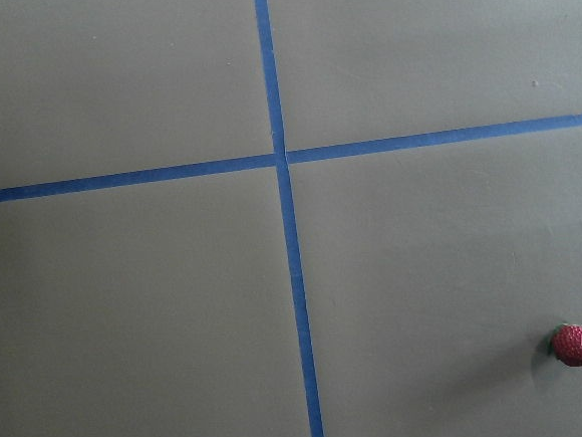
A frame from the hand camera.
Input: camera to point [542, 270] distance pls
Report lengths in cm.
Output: That's 36.4 cm.
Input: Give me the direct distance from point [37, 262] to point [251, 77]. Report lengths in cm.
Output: About 22.2 cm apart.
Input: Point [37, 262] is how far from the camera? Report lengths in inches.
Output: It's about 14.6 in away.
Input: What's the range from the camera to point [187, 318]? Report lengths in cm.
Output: Close to 36.8 cm.
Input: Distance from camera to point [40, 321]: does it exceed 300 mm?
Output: Yes
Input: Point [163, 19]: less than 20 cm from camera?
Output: No
